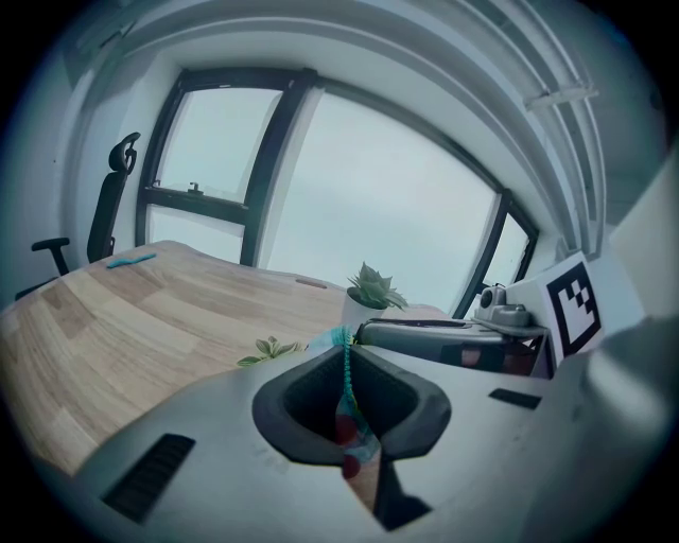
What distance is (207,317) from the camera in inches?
10.48

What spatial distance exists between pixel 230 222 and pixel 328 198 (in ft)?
1.834

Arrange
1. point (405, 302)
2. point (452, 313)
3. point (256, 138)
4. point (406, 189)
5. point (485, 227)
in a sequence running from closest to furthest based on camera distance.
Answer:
point (405, 302) < point (256, 138) < point (406, 189) < point (485, 227) < point (452, 313)

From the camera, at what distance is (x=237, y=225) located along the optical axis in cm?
78.0

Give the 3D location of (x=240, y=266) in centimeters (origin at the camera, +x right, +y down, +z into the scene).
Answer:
(-37.3, -1.1, 52.7)

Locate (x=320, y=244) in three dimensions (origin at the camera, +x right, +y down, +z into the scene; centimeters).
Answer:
(-12.8, -15.0, 93.1)

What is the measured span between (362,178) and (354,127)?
313mm

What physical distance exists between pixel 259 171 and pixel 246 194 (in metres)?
0.135

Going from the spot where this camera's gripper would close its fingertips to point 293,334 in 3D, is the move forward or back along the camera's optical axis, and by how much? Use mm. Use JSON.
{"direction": "forward", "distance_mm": 212}

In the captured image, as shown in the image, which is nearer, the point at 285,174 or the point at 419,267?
the point at 285,174

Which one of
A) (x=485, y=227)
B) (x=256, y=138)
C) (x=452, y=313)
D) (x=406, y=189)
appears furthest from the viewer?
(x=452, y=313)

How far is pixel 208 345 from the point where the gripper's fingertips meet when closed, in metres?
0.272

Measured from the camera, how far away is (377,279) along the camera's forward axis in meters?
0.401

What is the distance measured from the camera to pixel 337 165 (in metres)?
0.805

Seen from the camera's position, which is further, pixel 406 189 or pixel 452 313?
pixel 452 313

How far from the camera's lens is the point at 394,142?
0.789 m

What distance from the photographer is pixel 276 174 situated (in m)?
0.730

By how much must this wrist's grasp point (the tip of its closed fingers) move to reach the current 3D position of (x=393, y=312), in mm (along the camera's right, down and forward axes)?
(181, 107, 466)

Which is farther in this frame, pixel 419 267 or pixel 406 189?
pixel 419 267

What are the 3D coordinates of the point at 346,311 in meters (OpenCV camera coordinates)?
(0.009, 0.099, 0.372)

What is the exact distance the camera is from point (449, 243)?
104.8 centimetres

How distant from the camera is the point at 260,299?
39.6 cm

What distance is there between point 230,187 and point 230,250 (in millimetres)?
368

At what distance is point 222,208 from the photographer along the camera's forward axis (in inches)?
28.56

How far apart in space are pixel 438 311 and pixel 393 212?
622mm

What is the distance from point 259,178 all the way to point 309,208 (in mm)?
307

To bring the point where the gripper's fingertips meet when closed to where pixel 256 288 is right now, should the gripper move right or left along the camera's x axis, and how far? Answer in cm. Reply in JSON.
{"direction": "left", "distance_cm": 26.2}
